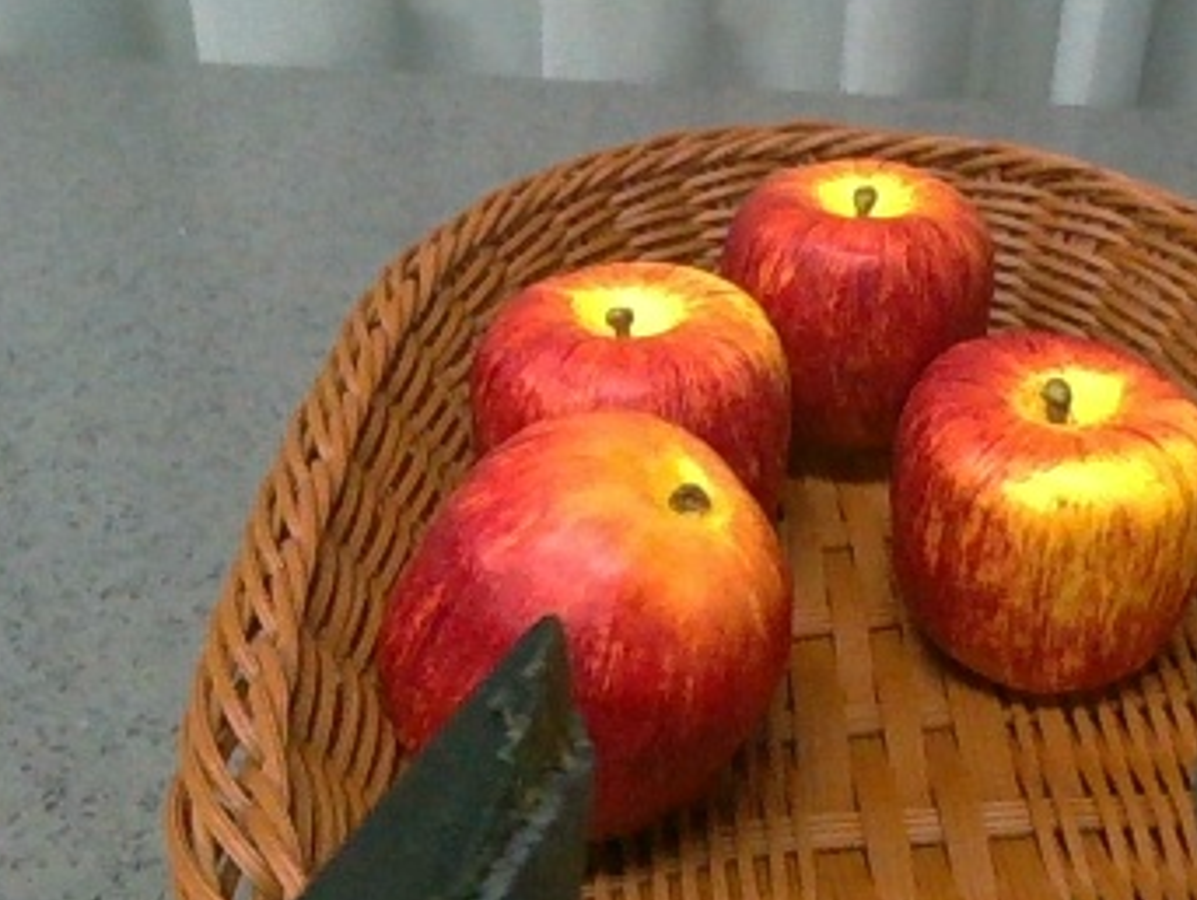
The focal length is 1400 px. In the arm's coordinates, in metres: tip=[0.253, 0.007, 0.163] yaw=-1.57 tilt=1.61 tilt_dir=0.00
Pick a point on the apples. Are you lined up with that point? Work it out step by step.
Apples: pixel (1051, 506)
Spot straight below the gripper: below the picture
Offset right in the picture ≈ 0.056 m
Offset up in the picture ≈ 0.145 m
Picture right, in the arm's axes = (cos(yaw), sin(yaw)) = (cos(-1.57), sin(-1.57)) = (0.001, -1.000)
Picture up, in the arm's axes = (-sin(yaw), cos(yaw)) = (1.000, 0.001)
Move = offset right × picture right + offset up × picture up = 0.056 × (0.001, -1.000) + 0.145 × (1.000, 0.001) = (0.145, -0.056) m
Target = tip + move = (0.253, 0.007) + (0.145, -0.056) = (0.398, -0.049) m
Length of the move = √(0.145² + (-0.056)²) = 0.155 m
Lined up (within 0.02 m)? 0.155 ≥ 0.02, so no
